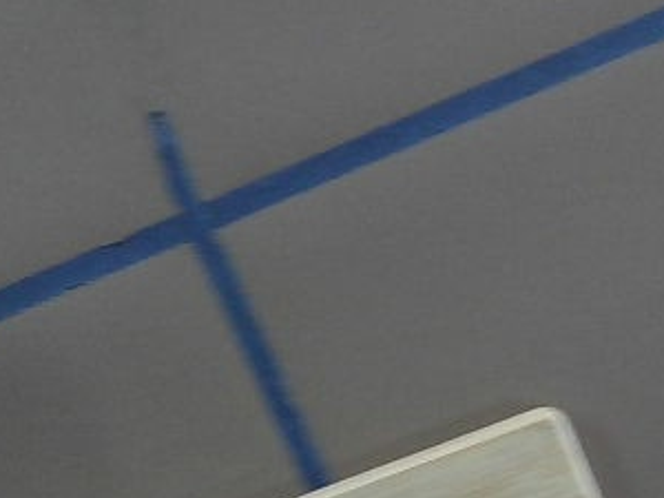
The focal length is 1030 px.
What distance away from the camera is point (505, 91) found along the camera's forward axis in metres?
0.341

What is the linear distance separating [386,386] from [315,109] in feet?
0.309

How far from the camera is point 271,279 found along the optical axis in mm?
343

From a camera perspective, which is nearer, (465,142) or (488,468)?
(488,468)

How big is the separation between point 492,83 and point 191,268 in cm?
11.7

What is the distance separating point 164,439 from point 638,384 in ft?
0.515

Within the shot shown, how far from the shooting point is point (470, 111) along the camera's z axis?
1.119ft

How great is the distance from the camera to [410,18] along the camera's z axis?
0.346 m

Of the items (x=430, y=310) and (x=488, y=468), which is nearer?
(x=488, y=468)

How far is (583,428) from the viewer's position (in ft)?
1.081

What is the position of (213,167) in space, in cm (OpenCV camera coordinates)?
(-3.9, -2.7, 34.7)

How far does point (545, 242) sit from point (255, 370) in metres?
0.105

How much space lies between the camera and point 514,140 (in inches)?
13.38

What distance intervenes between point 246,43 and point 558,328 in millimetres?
140

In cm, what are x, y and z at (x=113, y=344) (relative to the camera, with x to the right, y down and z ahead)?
(-7.2, 3.2, 34.5)

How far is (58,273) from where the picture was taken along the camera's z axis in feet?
1.142

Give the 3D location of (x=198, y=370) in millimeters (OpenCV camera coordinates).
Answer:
(-44, 40, 342)

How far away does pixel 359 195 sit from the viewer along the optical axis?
342 mm

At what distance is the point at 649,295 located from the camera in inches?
13.08

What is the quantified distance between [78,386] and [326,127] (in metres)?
0.119
